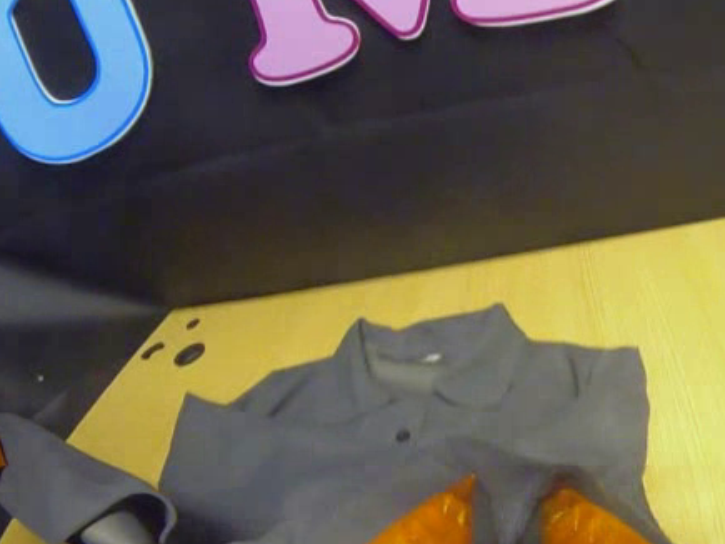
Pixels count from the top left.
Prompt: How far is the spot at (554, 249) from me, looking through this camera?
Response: In camera coordinates, the spot at (554, 249) has a depth of 63.5 centimeters.

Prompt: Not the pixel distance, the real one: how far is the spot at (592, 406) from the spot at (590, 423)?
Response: The distance separating the spot at (592, 406) and the spot at (590, 423) is roughly 1.8 centimeters.

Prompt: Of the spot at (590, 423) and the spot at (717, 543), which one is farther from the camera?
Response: Ranking the spot at (717, 543) and the spot at (590, 423) by depth, the farther comes out as the spot at (590, 423).

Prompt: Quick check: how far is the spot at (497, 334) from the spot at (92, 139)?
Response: The straight-line distance between the spot at (497, 334) and the spot at (92, 139) is 54.2 centimeters.

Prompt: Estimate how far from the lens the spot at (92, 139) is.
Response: Along the camera's viewing axis, the spot at (92, 139) is 58.6 centimeters out.

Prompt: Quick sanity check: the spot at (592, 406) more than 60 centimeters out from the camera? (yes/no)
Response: no

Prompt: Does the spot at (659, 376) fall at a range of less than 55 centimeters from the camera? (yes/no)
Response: yes

